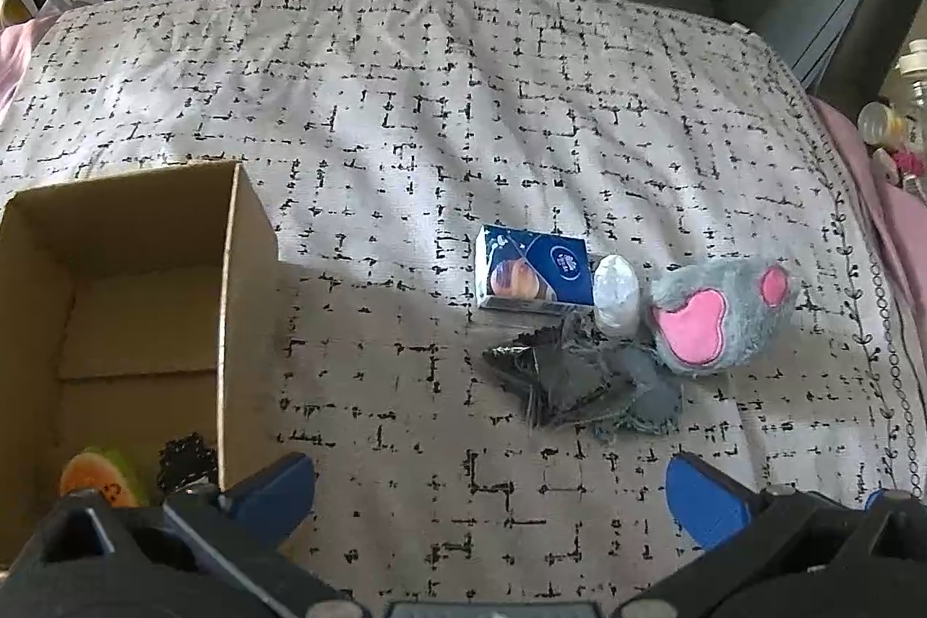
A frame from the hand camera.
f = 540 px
From the camera's view, does putting your hand on the left side of the orange soft toy and pushing move the orange soft toy toward the blue tissue pack? Yes
If a robot that mixes up left and right were told to grab the one on the left in this view, which of the orange soft toy or the blue tissue pack would it grab? The blue tissue pack
If you covered the half of the photo that does show the part of the open cardboard box at (x=251, y=309), which half would stay visible, left or right? Right
If the camera pans steadily, which direction, left or right, keeps the open cardboard box at (x=251, y=309) in view the longest? Left
Which side edge of the image is the grey plush mouse not close to, left or right? Left
